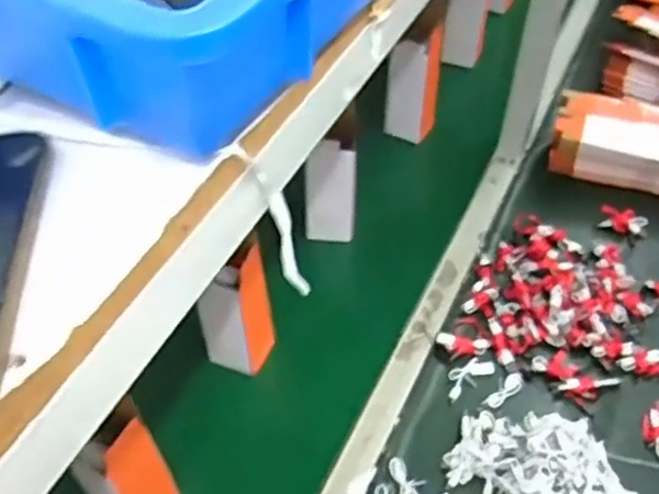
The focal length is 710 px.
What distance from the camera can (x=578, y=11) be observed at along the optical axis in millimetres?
1559

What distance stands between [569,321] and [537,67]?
1.288 feet

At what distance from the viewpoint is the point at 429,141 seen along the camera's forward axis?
1235mm

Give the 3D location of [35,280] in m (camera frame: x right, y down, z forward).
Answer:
(-0.119, 0.014, 0.294)

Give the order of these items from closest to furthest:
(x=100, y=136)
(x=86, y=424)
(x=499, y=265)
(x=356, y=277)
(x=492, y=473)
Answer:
1. (x=86, y=424)
2. (x=100, y=136)
3. (x=492, y=473)
4. (x=499, y=265)
5. (x=356, y=277)

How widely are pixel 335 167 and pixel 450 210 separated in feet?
1.322

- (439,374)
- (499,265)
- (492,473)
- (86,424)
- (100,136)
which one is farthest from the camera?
(499,265)

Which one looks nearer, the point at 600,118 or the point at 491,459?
the point at 491,459

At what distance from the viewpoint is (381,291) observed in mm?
1210

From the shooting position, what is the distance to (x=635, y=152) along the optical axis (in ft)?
3.406

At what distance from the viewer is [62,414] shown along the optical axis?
0.300 metres

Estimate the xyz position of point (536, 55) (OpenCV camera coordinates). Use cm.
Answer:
(30.4, -28.1, 103.1)

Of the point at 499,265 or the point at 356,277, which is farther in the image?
the point at 356,277

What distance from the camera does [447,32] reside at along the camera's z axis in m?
1.261

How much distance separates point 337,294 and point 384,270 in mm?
107

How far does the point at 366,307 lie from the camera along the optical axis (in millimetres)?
1188

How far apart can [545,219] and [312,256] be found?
37.1 centimetres

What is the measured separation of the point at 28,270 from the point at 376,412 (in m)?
0.612

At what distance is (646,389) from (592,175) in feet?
1.170

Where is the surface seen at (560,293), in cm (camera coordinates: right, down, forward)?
(30.4, 6.1, 91.5)

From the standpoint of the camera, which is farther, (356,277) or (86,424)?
(356,277)

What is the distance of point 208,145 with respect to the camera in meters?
0.327

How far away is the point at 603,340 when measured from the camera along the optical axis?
897 mm
